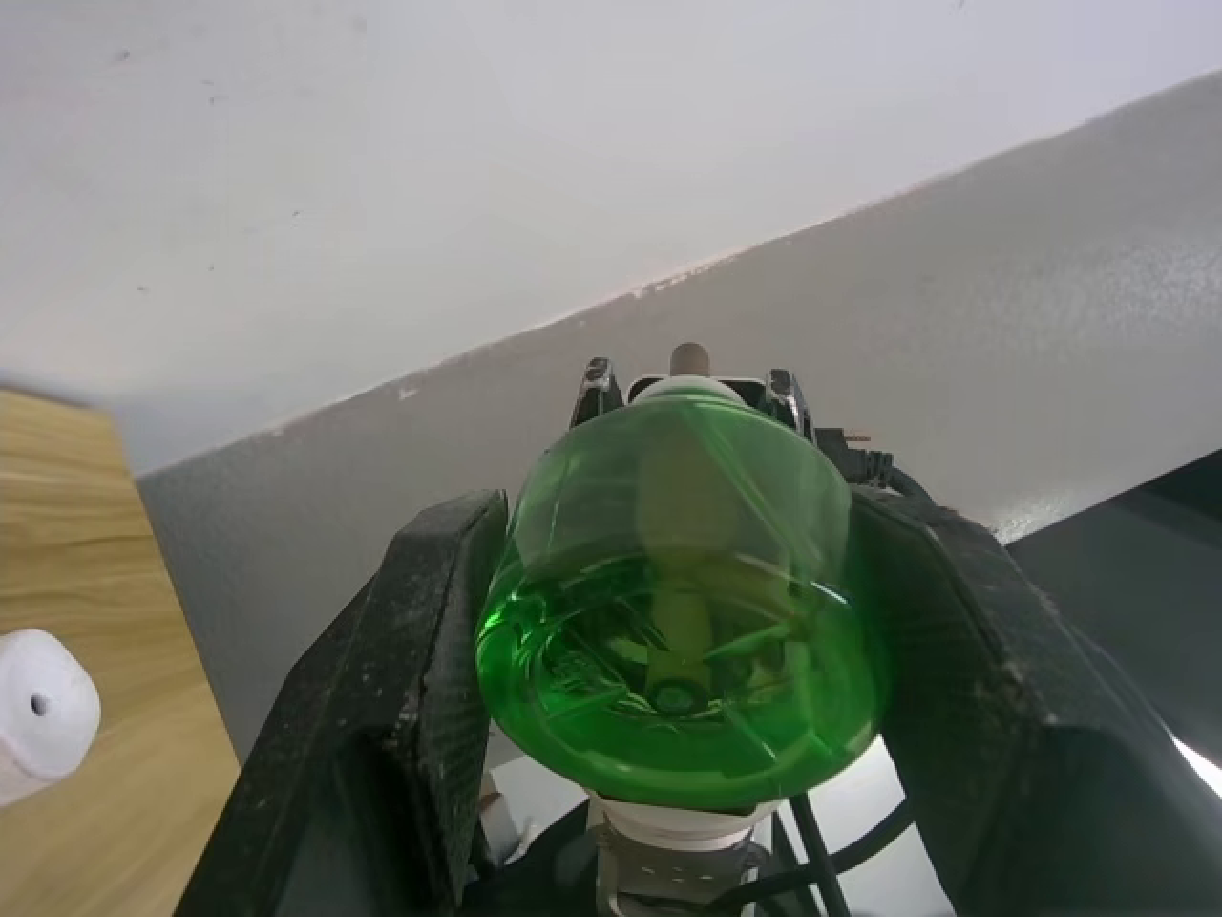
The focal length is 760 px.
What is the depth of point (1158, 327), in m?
0.808
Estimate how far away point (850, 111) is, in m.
0.546
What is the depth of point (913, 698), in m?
0.073
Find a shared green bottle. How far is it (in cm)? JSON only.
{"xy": [676, 650], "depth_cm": 8.1}
